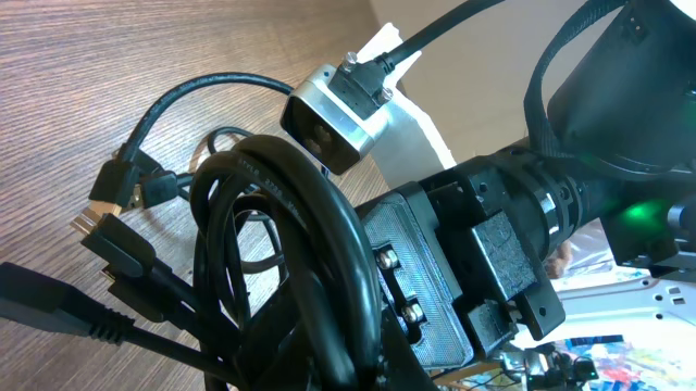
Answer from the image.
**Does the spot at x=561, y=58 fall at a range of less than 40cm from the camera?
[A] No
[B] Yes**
[A]

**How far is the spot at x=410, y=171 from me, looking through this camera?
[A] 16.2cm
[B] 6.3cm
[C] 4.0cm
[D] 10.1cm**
[A]

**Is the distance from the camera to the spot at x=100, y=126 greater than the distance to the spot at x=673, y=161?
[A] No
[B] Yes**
[B]

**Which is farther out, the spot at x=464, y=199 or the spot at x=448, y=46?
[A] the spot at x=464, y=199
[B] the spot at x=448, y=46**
[B]

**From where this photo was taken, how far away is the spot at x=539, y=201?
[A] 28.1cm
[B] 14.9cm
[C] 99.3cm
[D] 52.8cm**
[B]

